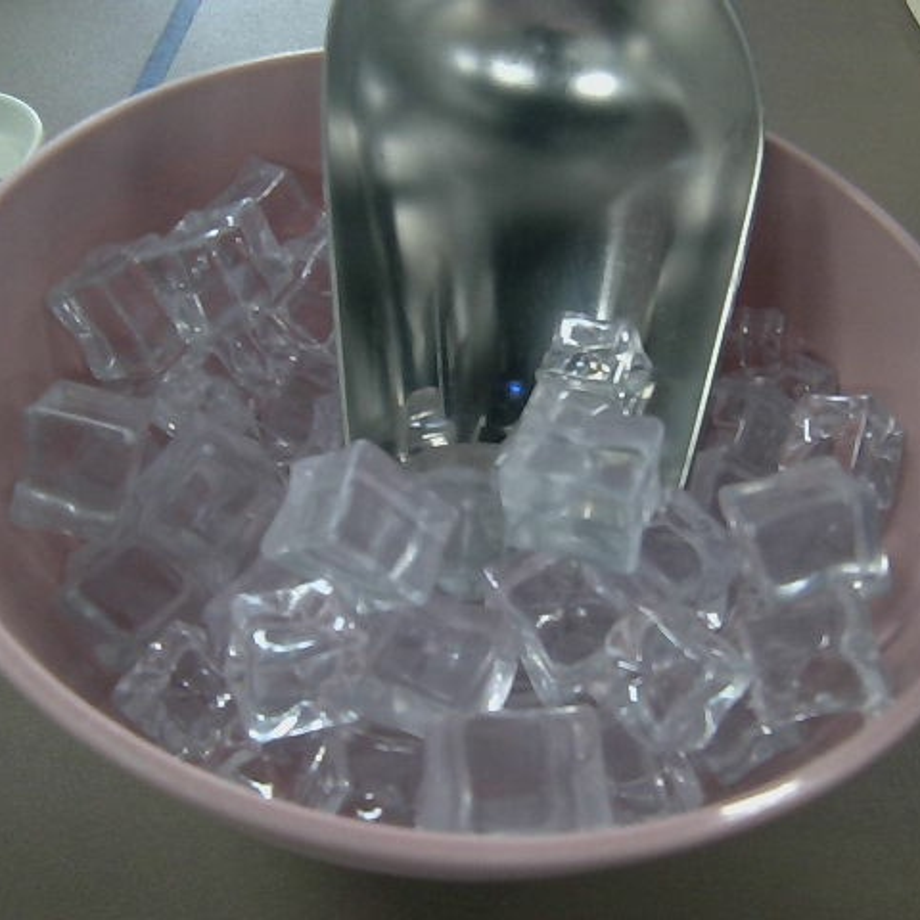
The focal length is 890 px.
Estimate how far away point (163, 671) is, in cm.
16.5
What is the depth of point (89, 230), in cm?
19.7
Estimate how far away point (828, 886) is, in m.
0.204
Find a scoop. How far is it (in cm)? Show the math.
Location: (539, 161)
Edge pixels: (332, 242), (746, 242)
Apparent size = 746 - 332 = 414 px
Actual size ~ 9.5 cm
Distance from the camera = focal length * actual size / apparent size = 890 * 9.5 / 414 = 20.4 cm
